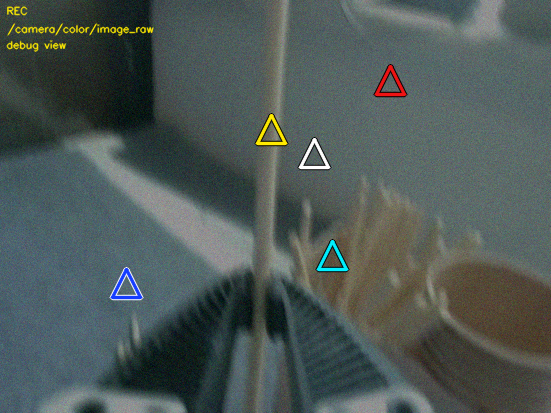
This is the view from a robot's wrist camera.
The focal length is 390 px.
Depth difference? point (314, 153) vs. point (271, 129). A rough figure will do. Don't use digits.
Forty-four centimetres
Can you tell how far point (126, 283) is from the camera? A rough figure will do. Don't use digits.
Forty-one centimetres
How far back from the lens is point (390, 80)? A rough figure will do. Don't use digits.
Forty-five centimetres
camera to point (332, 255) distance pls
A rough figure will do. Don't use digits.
Twenty-seven centimetres
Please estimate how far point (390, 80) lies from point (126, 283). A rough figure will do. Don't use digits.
Thirty-seven centimetres
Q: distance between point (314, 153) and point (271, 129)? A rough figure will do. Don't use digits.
Forty-four centimetres
